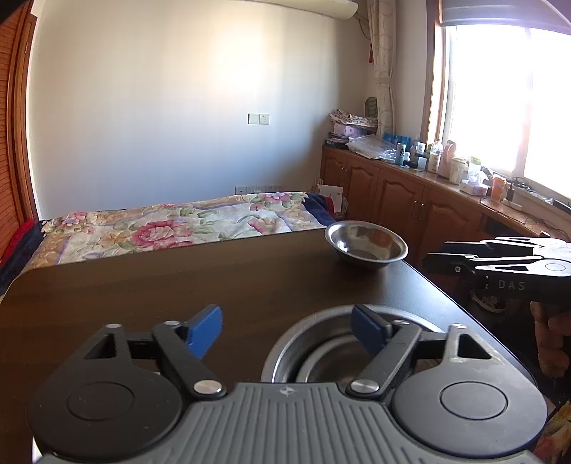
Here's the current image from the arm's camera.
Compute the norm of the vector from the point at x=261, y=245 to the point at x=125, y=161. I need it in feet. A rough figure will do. 6 ft
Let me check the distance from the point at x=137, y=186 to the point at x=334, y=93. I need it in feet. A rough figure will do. 6 ft
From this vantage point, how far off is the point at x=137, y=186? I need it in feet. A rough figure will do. 6 ft
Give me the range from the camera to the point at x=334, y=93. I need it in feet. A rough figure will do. 7 ft
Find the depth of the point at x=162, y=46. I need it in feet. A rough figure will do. 4 ft
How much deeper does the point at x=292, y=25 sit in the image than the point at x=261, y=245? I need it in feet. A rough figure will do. 4 ft
